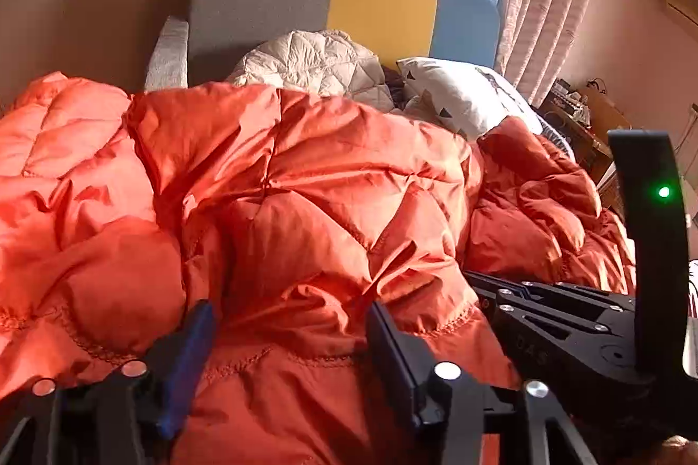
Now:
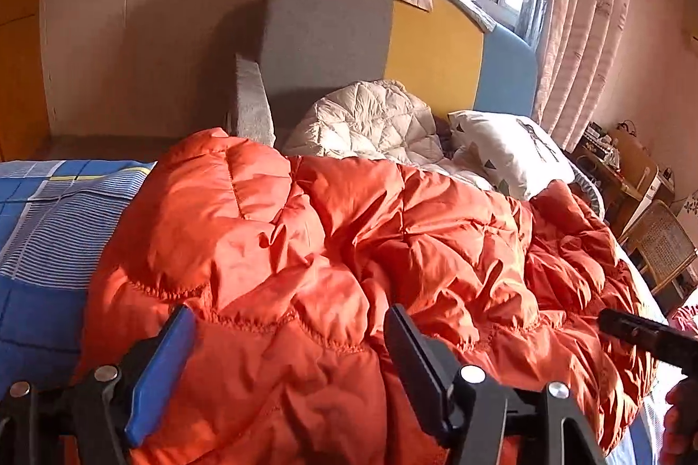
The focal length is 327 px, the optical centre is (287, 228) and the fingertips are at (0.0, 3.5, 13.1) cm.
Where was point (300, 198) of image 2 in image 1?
[117, 144]
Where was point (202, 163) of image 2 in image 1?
[17, 114]
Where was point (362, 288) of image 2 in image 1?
[182, 269]
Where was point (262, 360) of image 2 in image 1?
out of view
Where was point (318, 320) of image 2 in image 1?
[87, 313]
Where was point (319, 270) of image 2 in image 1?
[120, 242]
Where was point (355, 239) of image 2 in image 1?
[188, 196]
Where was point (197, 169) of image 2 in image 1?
[7, 121]
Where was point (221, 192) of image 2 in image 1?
[15, 145]
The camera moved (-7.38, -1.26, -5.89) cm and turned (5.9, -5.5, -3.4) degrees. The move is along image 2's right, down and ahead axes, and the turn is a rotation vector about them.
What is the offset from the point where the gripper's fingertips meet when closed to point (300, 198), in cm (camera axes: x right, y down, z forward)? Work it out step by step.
Match in image 1: (117, 144)
Lens distortion: too large to triangulate
Depth by eye ≈ 20.6 cm
Right of the camera = (x - centre x) · depth / focal length = (300 - 287) · 20.6 / 327 = 0.8 cm
Down from the camera = (y - centre y) · depth / focal length = (198 - 228) · 20.6 / 327 = -1.9 cm
Offset = (right, down, depth) - fingertips = (0.8, -1.9, 20.6) - (0.0, 3.5, 13.1) = (0.8, -5.4, 7.5) cm
Is that point where the fingertips would close? no
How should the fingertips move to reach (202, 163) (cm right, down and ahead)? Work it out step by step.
Match in image 1: (17, 114)
Lens distortion: too large to triangulate
Depth by eye ≈ 19.5 cm
Right of the camera ≈ -5.3 cm
Down from the camera ≈ -4.0 cm
Offset = (right, down, depth) - fingertips = (-5.3, -4.0, 19.5) - (0.0, 3.5, 13.1) = (-5.3, -7.5, 6.4) cm
Is that point where the fingertips would close? no
